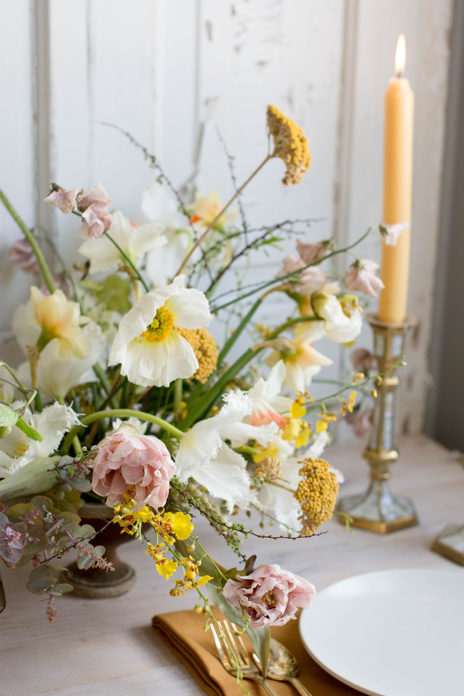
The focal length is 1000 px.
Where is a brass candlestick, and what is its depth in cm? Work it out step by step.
Location: (382, 443)
Edges: (378, 531), (389, 324)
Size in the image = sqrt((389 - 378)^2 + (531 - 324)^2) = 207 px
True size ≈ 18.0 cm
Depth = focal length * true size / size in the image = 1000 * 18.0 / 207 = 87.0 cm
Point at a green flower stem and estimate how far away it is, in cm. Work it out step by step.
Location: (293, 272)
Edges: (211, 311), (376, 226)
Size in the image = sqrt((376 - 211)^2 + (311 - 226)^2) = 186 px
True size ≈ 13.5 cm
Depth = focal length * true size / size in the image = 1000 * 13.5 / 186 = 72.6 cm
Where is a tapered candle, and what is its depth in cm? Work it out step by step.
Location: (397, 190)
Edges: (393, 322), (401, 34)
Size in the image = sqrt((401 - 393)^2 + (322 - 34)^2) = 288 px
True size ≈ 23.4 cm
Depth = focal length * true size / size in the image = 1000 * 23.4 / 288 = 81.2 cm
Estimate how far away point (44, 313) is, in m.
0.726
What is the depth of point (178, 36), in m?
0.861
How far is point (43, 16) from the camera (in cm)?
80.0
